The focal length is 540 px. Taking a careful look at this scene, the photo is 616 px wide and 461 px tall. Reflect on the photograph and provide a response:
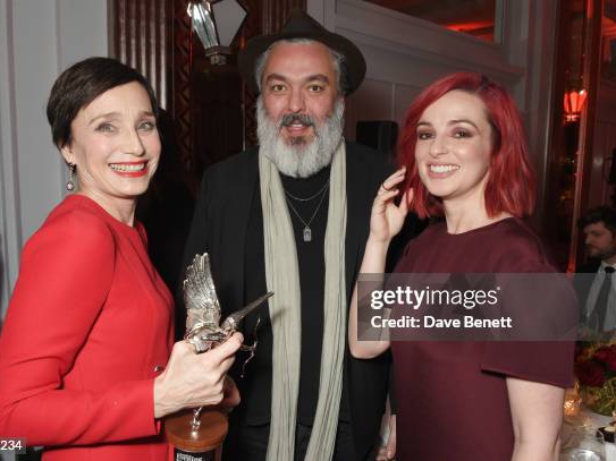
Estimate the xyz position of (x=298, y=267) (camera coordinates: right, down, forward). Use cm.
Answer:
(-4, 16, 228)

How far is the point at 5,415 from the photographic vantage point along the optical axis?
111 centimetres

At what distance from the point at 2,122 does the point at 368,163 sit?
1.99 m

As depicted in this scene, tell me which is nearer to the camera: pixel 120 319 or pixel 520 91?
pixel 120 319

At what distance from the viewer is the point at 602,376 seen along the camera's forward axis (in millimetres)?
2347

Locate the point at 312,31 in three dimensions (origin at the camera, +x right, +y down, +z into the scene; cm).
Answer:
(2, -87, 236)

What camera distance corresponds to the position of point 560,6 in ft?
24.8

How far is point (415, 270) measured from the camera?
1.87m

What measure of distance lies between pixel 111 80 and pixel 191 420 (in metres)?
0.86

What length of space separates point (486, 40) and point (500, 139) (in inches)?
227

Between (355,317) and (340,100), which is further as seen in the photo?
(340,100)

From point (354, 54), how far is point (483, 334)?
1.49m

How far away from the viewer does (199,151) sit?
358 cm

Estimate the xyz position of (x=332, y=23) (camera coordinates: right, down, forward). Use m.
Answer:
(0.20, -1.68, 4.40)

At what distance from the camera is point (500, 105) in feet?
5.45

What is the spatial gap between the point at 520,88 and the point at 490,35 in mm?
837

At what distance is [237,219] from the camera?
2286 mm

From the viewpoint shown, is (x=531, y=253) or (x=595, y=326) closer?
(x=531, y=253)

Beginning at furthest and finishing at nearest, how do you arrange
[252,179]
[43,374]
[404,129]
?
[252,179] → [404,129] → [43,374]

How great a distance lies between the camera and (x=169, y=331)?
1.47 meters

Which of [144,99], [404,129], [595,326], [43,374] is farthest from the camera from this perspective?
[595,326]

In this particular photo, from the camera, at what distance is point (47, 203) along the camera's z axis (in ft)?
10.1

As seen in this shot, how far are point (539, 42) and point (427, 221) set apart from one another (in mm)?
5434
